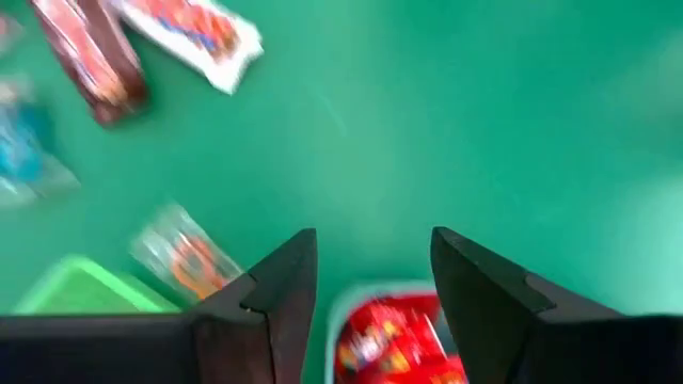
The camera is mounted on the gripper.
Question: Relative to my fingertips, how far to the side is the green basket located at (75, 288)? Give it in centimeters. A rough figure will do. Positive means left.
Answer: +13

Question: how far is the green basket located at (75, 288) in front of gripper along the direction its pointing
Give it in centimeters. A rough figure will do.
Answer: 3

